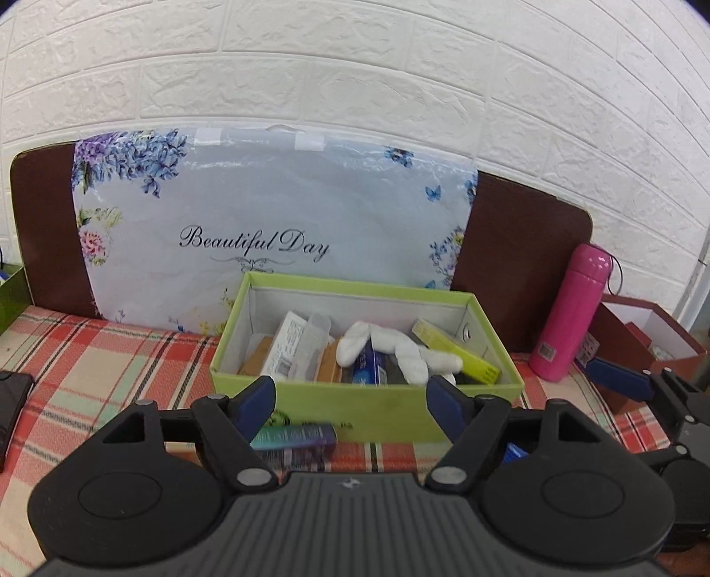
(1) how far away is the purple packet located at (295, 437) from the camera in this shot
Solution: Around 25.7 cm.
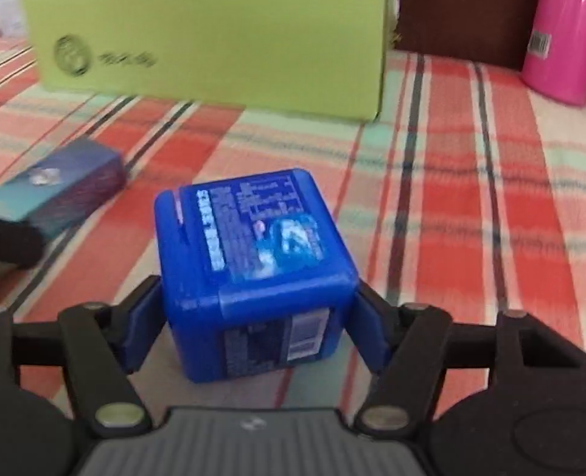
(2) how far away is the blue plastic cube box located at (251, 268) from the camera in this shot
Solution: Around 11.7 cm.
